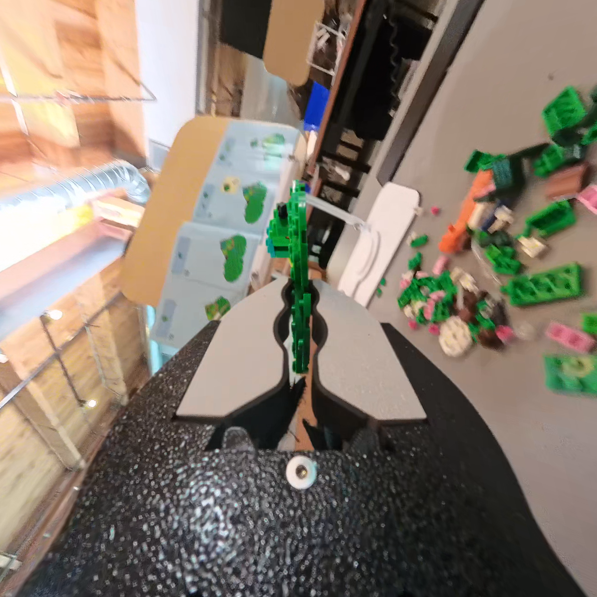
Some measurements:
- What's the depth of the flat green lego assembly near column 295, row 258 in this frame? A rough figure will do. Answer in a sentence.
- It's roughly 11 centimetres from the lens.
- Relative to the camera, is the grey table near column 436, row 161 farther off than the spot at column 98, row 343? (Y/N)
- N
- Which of the spot at column 213, row 76 or the spot at column 10, row 8 is the shorter distance from the camera? Tell me briefly.
- The spot at column 10, row 8, I think.
